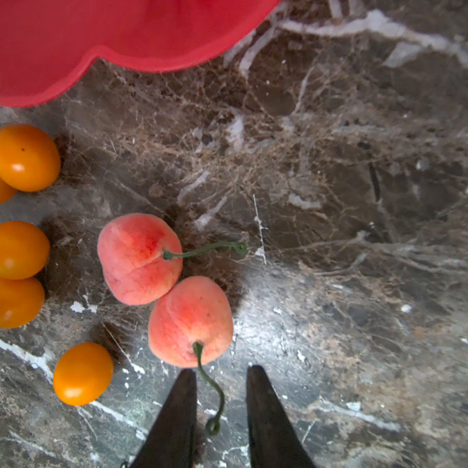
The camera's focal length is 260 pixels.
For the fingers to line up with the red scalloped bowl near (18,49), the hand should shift 3.5 in to the left.
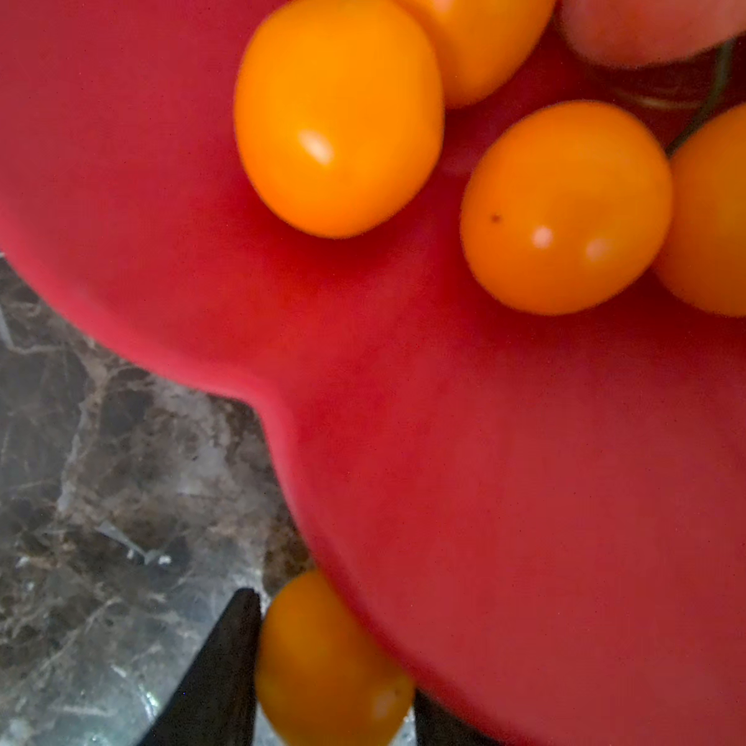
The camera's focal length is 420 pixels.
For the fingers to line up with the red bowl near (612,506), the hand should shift 1.7 in to the right.
